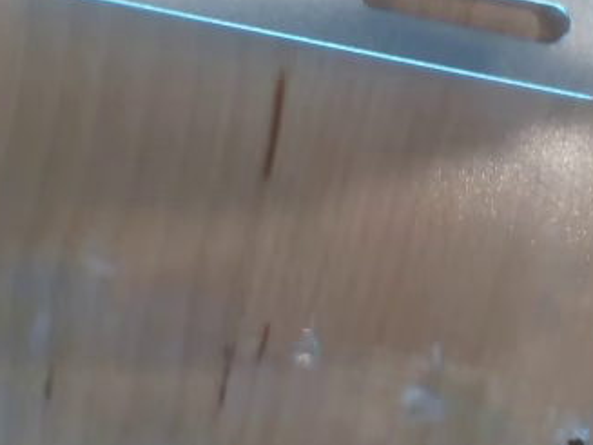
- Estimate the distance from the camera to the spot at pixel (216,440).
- roughly 17.3 centimetres
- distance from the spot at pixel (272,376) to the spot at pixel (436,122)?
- roughly 4.7 centimetres
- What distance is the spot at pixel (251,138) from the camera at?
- roughly 16.8 centimetres
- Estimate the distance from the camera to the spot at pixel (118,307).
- roughly 17.0 centimetres
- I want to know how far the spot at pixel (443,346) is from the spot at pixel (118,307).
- roughly 5.1 centimetres
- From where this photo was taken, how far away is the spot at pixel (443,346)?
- roughly 17.4 centimetres
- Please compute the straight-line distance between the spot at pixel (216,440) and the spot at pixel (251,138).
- roughly 4.7 centimetres
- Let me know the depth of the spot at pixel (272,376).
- roughly 17.3 centimetres
